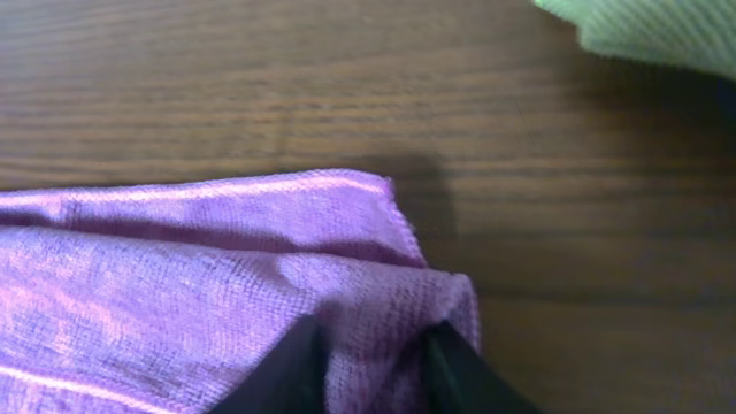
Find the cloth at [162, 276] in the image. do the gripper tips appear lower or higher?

lower

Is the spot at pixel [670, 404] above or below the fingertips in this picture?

below

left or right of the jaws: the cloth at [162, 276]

left

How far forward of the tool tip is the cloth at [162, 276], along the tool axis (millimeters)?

approx. 24 millimeters

